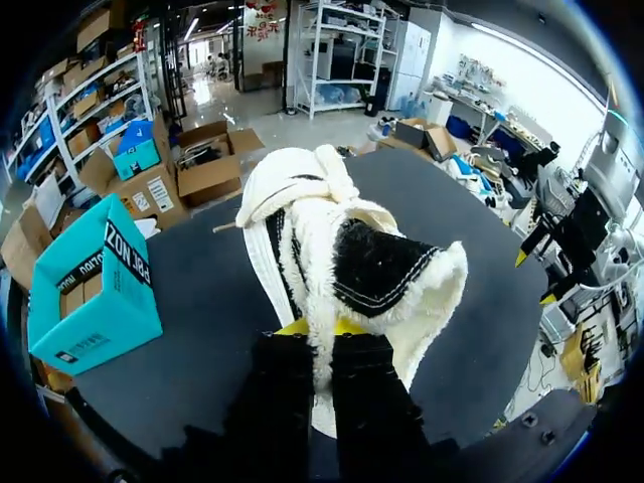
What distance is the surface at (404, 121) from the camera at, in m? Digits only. 1.218
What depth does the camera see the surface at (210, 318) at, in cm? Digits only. 27.3
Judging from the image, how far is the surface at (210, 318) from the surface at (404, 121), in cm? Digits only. 148.9
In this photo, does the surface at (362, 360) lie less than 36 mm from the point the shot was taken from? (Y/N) N
